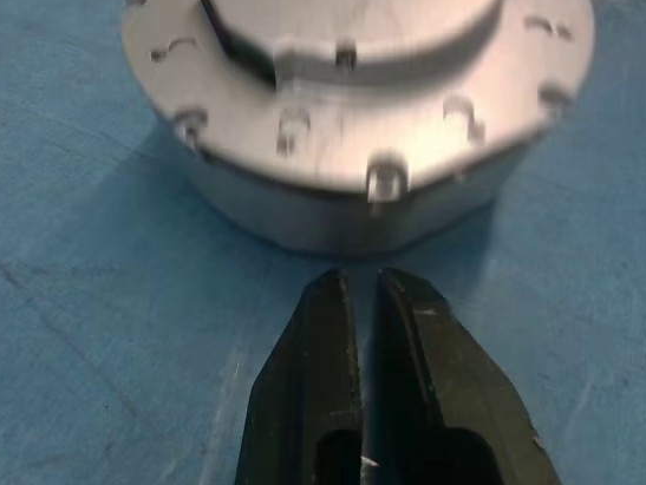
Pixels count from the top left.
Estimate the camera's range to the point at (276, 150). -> 76 millimetres
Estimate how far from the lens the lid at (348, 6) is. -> 80 millimetres
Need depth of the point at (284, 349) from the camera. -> 76 millimetres
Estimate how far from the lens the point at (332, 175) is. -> 74 millimetres
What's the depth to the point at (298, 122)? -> 78 millimetres
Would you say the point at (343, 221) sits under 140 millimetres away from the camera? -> Yes
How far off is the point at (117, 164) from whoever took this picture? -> 120 millimetres
